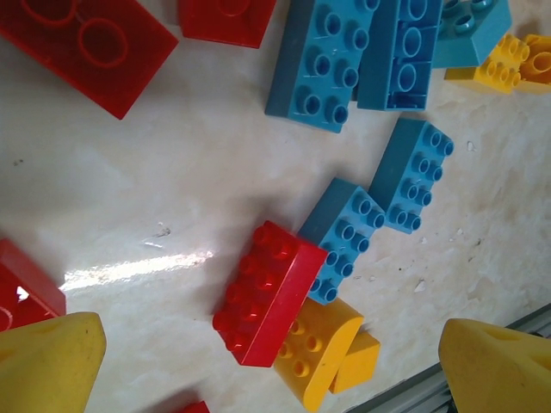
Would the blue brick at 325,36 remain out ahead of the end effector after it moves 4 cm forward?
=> yes
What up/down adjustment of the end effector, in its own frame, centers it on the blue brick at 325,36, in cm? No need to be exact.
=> 8 up
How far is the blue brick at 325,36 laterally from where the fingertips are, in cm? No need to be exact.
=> 2 right
